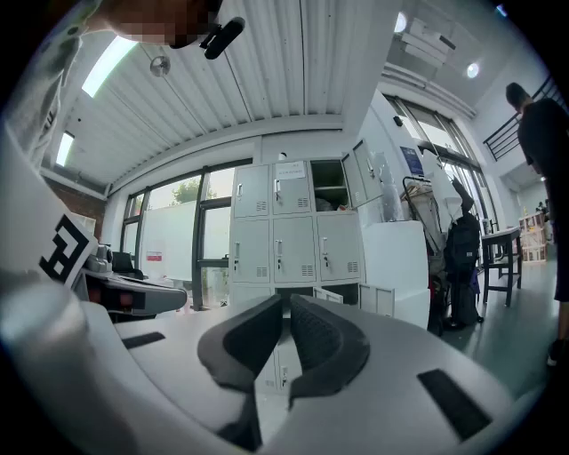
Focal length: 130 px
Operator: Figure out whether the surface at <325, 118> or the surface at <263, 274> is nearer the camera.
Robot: the surface at <263, 274>
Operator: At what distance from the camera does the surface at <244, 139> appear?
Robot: 165.3 cm
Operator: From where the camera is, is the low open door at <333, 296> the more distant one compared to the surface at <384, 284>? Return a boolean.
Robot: false
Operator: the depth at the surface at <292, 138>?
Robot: 160.7 cm
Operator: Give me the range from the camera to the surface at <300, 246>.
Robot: 85.4 cm
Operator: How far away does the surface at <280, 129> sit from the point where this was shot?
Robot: 156.7 cm
